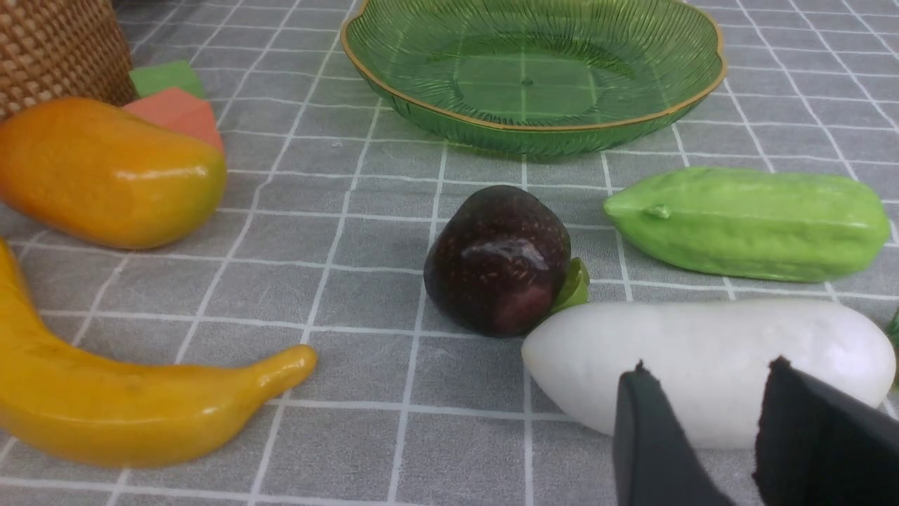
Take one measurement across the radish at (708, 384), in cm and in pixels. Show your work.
True span ≈ 5.0 cm
Endpoints: (707, 303), (710, 448)
Span in pixels = sqrt((710 - 707)^2 + (448 - 303)^2) = 145 px
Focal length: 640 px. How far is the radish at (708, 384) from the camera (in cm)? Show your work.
Depth = focal length * true span / span in pixels = 640 * 5.0 / 145 = 22.1 cm
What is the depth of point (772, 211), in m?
0.27
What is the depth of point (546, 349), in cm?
22.4
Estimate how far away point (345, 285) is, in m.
0.30
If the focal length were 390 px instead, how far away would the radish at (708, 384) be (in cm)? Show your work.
Depth = focal length * true span / span in pixels = 390 * 5.0 / 145 = 13.4 cm
